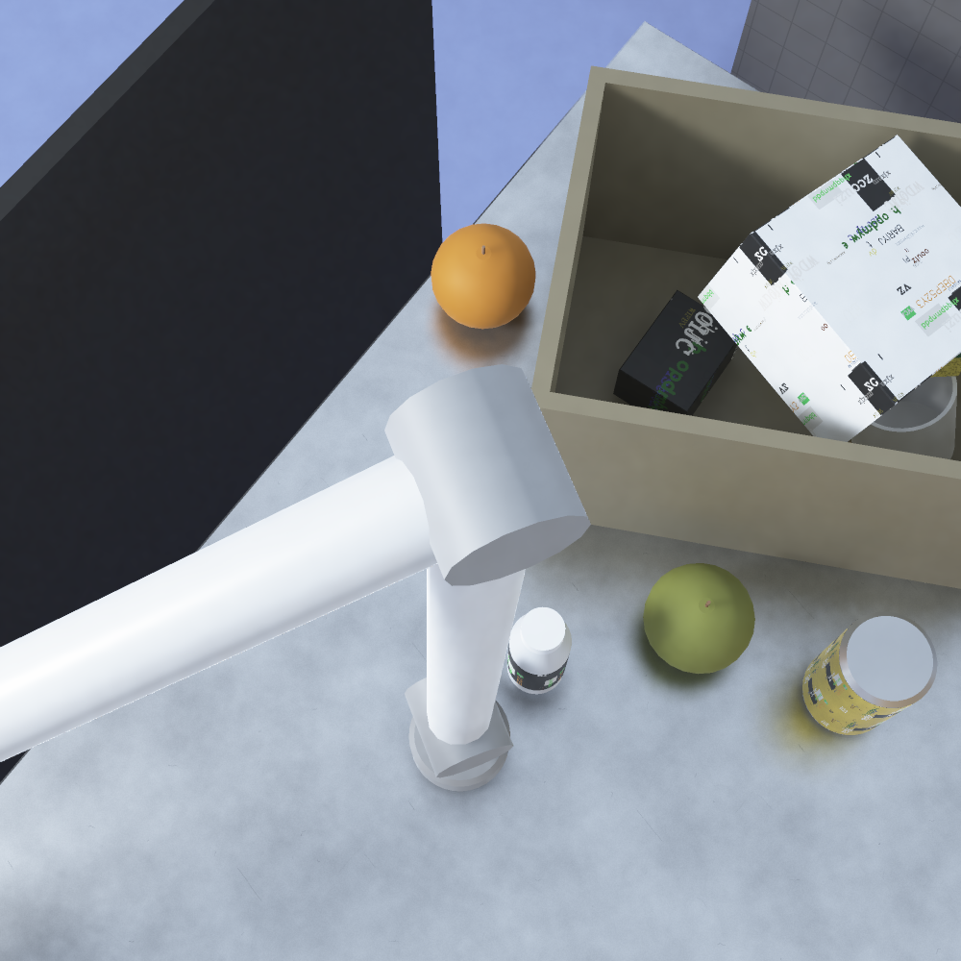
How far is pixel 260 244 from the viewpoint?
1.490 m

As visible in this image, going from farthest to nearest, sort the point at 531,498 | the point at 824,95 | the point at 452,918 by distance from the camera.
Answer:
the point at 824,95, the point at 452,918, the point at 531,498

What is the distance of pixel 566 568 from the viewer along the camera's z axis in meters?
1.100

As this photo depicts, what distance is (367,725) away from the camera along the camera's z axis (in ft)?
3.475

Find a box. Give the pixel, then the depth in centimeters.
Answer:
[850,292], 90.9 centimeters

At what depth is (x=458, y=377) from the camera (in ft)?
1.623

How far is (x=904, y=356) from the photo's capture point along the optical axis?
0.902 metres

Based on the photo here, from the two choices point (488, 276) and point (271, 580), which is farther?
point (488, 276)

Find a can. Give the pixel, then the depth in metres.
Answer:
[870,674], 0.950 metres

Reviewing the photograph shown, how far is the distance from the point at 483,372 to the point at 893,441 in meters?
0.611

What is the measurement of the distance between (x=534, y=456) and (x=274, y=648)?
2.062ft

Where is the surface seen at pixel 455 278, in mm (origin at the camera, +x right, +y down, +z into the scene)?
(-19, -157, 1104)

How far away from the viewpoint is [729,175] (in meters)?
1.066

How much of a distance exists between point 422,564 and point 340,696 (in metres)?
0.575

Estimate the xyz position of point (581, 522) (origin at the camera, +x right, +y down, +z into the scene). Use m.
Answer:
(0.036, 0.015, 0.499)

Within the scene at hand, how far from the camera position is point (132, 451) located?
1526mm

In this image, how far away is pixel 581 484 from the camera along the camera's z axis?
1029mm

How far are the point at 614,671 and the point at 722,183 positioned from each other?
379 mm

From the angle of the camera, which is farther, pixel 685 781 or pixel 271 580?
pixel 685 781
